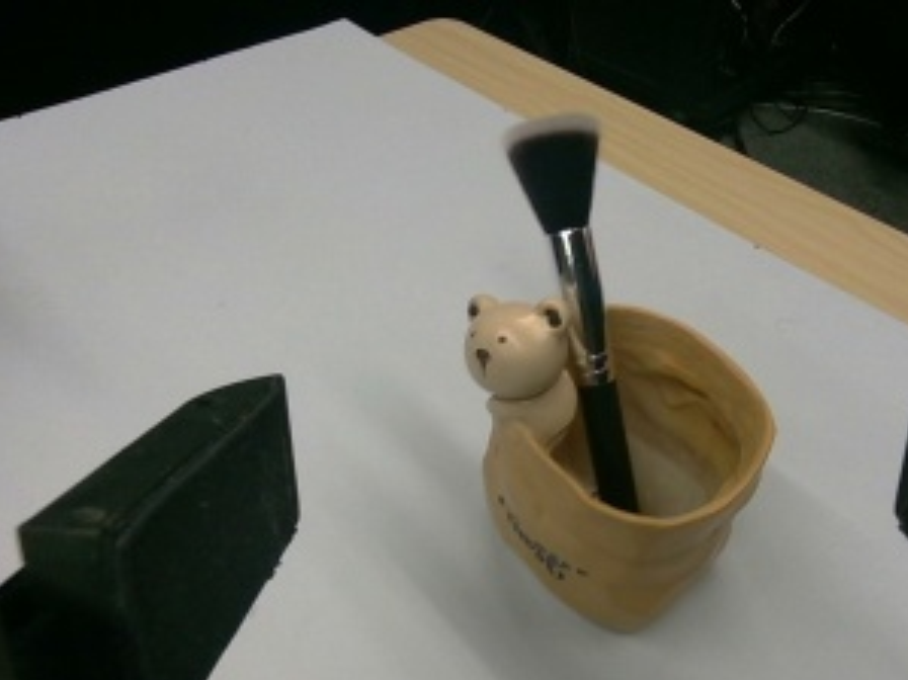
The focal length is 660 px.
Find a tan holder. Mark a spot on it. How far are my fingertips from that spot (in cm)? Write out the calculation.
Where the fingertips would meet: at (591, 402), depth ≈ 11.2 cm
Tan holder: at (617, 560), depth ≈ 17.2 cm
Forward = object depth - fingertip depth = 17.2 - 11.2 = 6.0 cm
Right of the fingertips ≈ 1.2 cm
Down from the fingertips ≈ 4.5 cm
Distance = √(forward² + right² + down²) = √(6.0² + 1.2² + 4.5²) = 7.6 cm
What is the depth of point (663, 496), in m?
0.235
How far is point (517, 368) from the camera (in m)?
0.163
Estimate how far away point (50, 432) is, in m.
0.263
